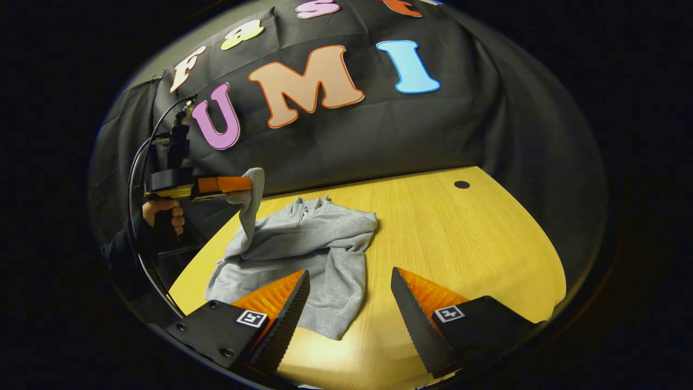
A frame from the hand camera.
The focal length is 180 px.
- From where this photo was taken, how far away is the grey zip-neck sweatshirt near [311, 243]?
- 39.0 centimeters.
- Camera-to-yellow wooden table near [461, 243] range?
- 29.9 centimeters.
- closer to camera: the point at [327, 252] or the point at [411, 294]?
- The point at [411, 294].
